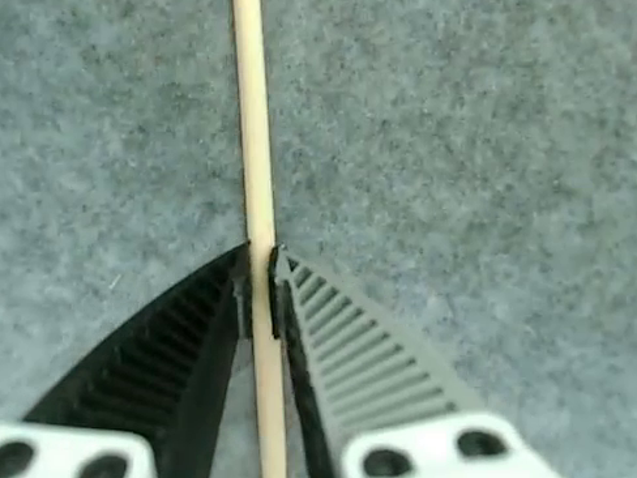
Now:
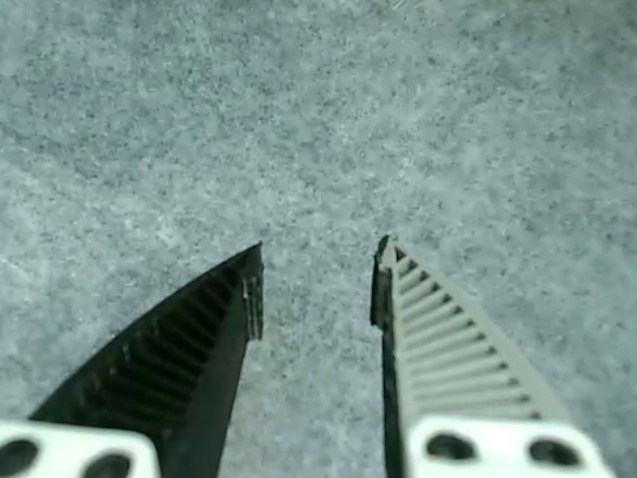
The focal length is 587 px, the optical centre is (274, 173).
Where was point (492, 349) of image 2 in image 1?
on the gripper
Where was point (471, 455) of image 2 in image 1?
on the gripper
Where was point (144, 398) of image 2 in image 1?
on the gripper
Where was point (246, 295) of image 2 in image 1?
on the gripper
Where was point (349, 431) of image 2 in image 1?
out of view
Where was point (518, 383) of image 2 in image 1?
on the gripper
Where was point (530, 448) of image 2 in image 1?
on the gripper
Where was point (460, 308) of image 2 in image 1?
on the gripper
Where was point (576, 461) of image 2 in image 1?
on the gripper
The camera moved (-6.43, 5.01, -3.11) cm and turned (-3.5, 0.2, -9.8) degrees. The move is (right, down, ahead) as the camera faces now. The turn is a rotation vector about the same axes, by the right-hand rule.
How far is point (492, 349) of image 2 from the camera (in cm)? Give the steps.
Match in image 1: it moves with the camera, so can't triangulate
Depth by eye ≈ 8.8 cm
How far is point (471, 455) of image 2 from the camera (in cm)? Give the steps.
Match in image 1: it moves with the camera, so can't triangulate
Depth by eye ≈ 7.1 cm
